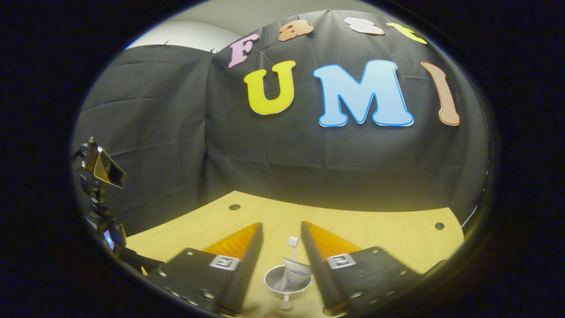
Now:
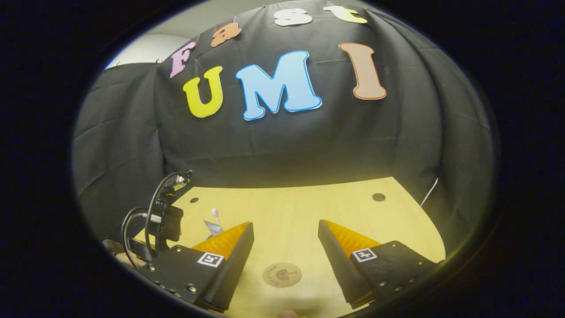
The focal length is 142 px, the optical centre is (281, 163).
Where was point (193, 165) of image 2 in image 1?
[240, 167]
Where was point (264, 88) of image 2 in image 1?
[349, 92]
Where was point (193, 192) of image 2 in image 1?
[234, 198]
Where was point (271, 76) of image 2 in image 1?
[358, 80]
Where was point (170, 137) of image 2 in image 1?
[218, 130]
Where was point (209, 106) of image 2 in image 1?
[275, 103]
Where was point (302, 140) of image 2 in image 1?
[385, 160]
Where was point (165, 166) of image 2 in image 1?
[205, 161]
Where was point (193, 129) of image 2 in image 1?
[249, 126]
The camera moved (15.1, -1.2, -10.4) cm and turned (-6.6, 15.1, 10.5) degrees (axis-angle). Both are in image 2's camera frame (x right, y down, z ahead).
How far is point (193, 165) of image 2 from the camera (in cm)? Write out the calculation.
Same point in image 1: (240, 167)
Lens distortion: too large to triangulate
Estimated depth ≈ 79.0 cm
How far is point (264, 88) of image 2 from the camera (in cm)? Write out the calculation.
Same point in image 1: (349, 92)
Lens distortion: too large to triangulate
Estimated depth ≈ 52.3 cm
